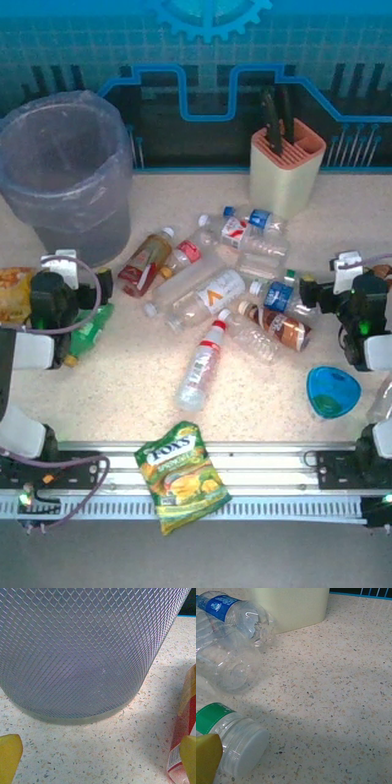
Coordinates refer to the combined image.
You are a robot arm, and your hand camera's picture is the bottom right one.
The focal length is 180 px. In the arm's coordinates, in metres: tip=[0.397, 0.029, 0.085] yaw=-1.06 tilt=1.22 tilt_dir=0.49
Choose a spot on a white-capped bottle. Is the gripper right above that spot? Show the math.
White-capped bottle: at (228, 736)
Where the gripper would land: (304, 779)
Offset right in the picture ≈ -0.053 m
Offset up in the picture ≈ 0.015 m
Picture right, in the arm's axes = (cos(yaw), sin(yaw)) = (cos(-1.06), sin(-1.06)) = (0.489, -0.872)
Picture up, in the arm's axes = (-sin(yaw), cos(yaw)) = (0.872, 0.489)
Move = offset right * picture right + offset up * picture up = -0.053 * (0.489, -0.872) + 0.015 * (0.872, 0.489) = (-0.013, 0.054) m
Goal = tip + move = (0.397, 0.029) + (-0.013, 0.054) = (0.384, 0.083) m
Length of the move = sqrt((-0.013)^2 + 0.054^2) = 0.056 m
Lined up (within 0.02 m)? 0.056 >= 0.02, so no
